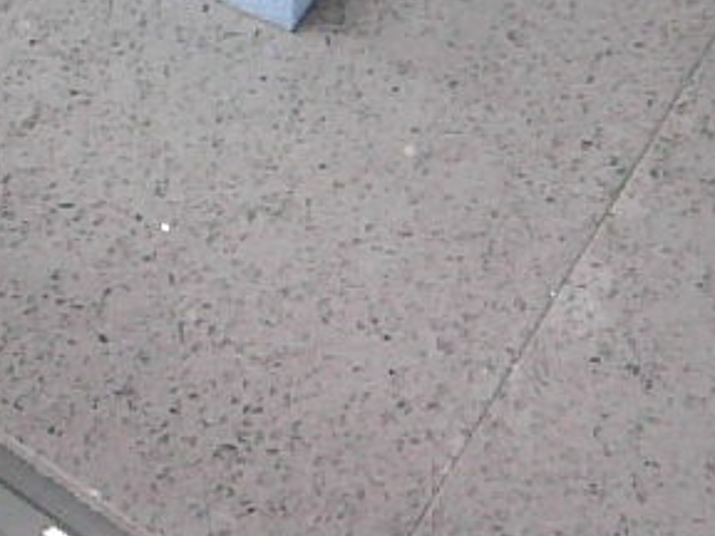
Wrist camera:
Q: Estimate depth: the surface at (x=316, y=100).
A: The camera is 387 millimeters from the surface at (x=316, y=100).
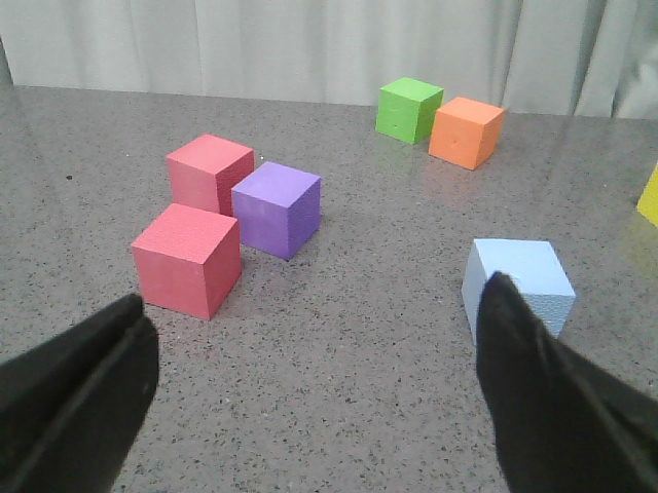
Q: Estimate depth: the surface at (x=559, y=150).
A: The camera is 655 millimeters from the surface at (x=559, y=150).
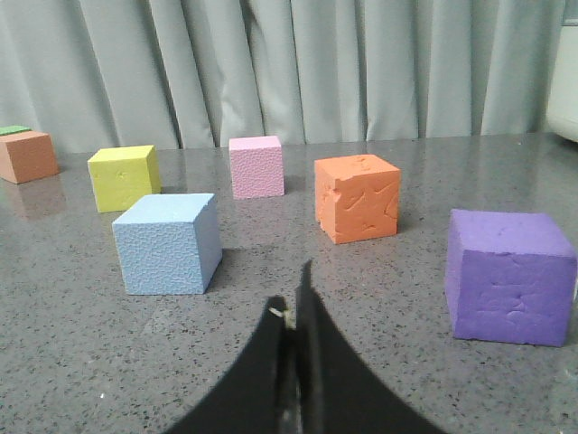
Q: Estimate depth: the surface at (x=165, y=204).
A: The camera is 344 millimeters from the surface at (x=165, y=204).
